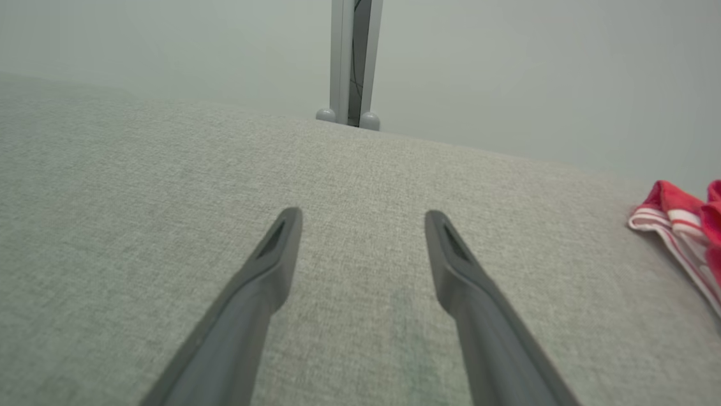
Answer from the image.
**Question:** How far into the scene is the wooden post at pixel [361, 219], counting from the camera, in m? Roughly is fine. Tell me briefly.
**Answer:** The camera can't see the wooden post from here.

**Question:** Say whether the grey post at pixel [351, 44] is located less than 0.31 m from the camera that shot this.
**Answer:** no

